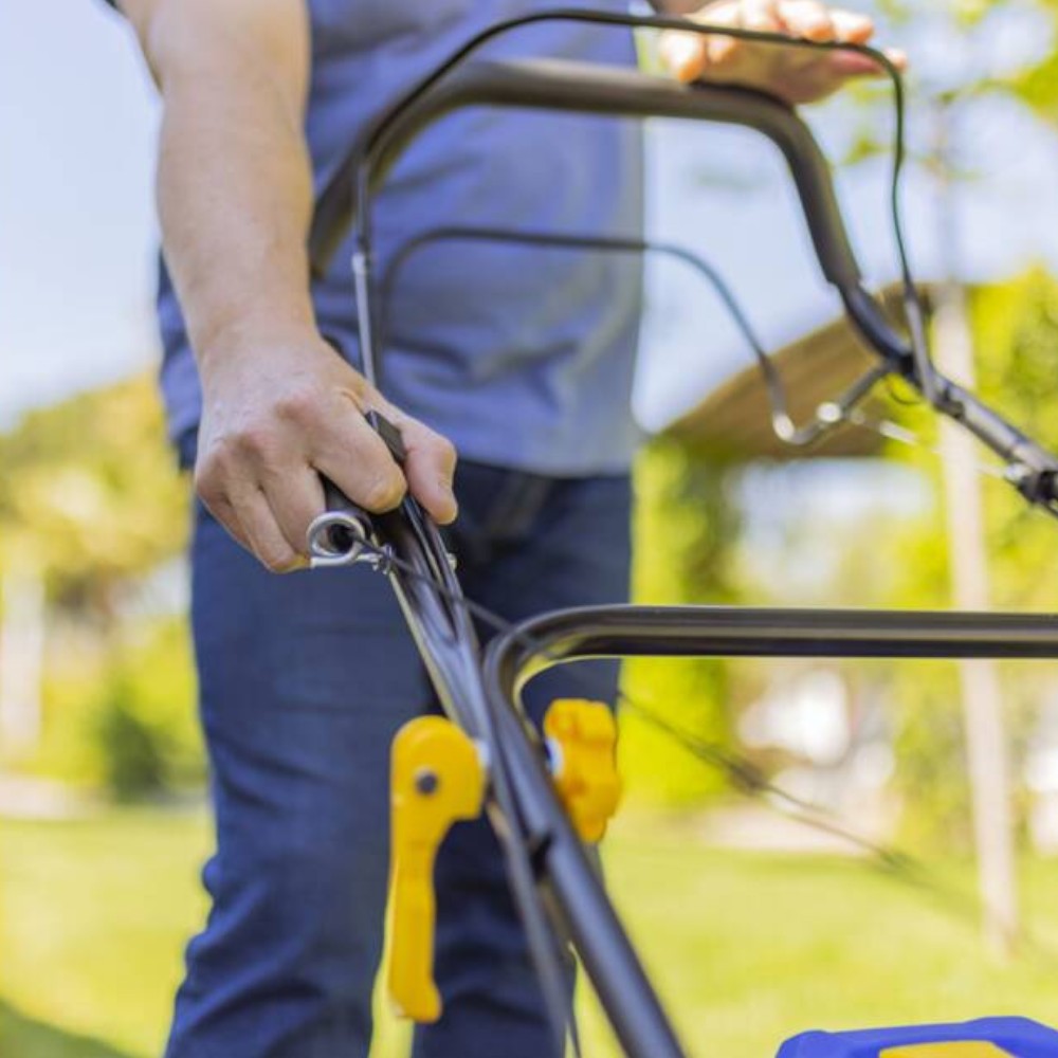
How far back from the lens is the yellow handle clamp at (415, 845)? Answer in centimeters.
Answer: about 101.7 centimeters
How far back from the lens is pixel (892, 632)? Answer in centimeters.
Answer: about 117.8 centimeters
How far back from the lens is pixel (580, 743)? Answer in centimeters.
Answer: about 105.7 centimeters
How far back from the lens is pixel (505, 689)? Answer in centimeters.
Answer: about 106.7 centimeters
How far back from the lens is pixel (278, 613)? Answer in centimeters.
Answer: about 146.6 centimeters
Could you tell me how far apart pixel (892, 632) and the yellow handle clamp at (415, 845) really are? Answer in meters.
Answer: about 0.270 meters
